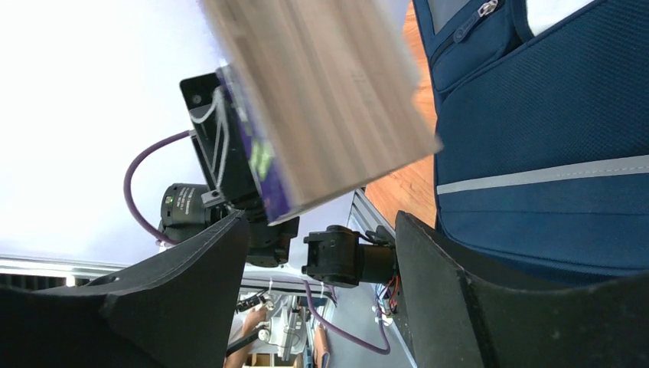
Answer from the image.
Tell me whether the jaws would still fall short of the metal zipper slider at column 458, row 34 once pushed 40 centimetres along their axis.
no
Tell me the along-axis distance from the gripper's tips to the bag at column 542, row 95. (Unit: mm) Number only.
109
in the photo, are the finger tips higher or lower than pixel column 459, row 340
higher
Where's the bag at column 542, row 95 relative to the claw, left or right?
right
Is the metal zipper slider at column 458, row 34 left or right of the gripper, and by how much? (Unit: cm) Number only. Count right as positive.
13.6
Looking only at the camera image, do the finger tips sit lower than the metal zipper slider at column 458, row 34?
yes
